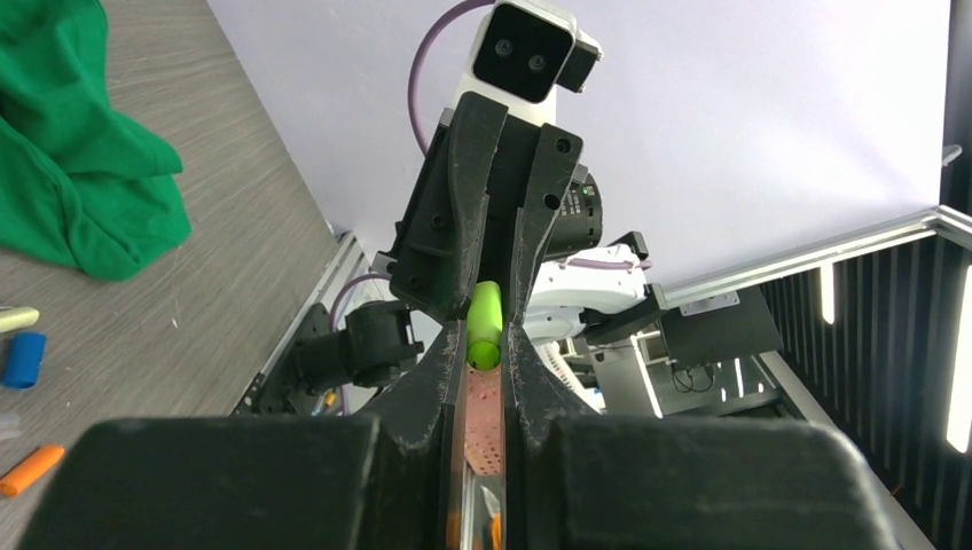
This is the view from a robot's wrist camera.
The distance separating the blue plastic cap from the fingertips is 30.8 centimeters.
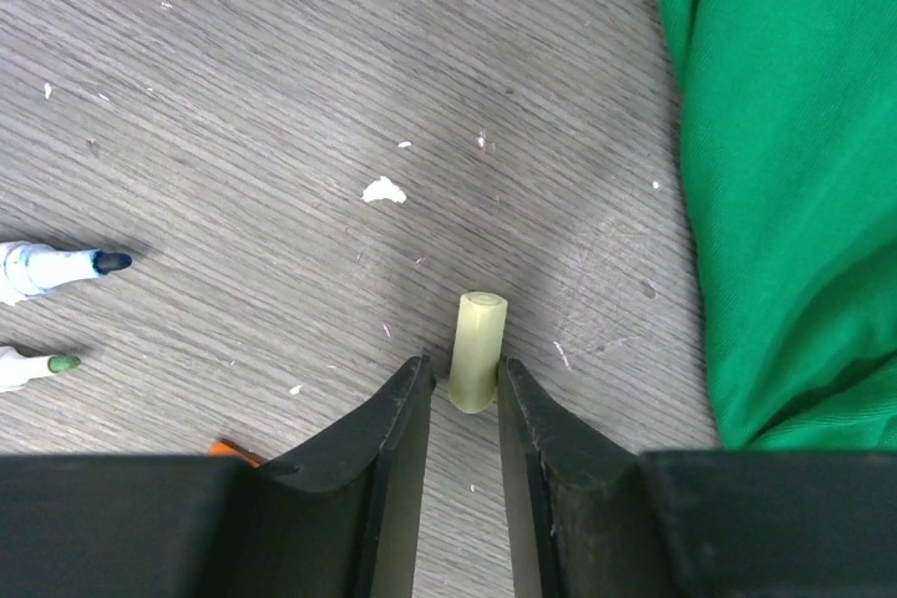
The distance separating the blue-ended pen from the fingertips is 11.4 centimeters.
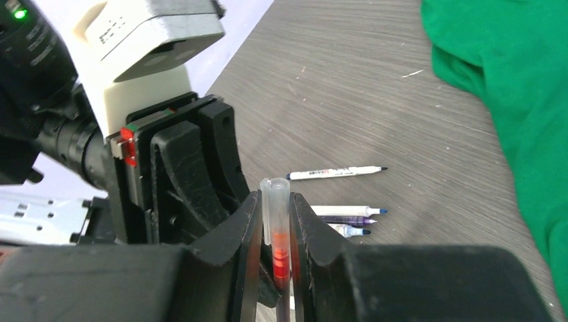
The distance separating the purple pen from the fingertips is 18.6 centimeters.
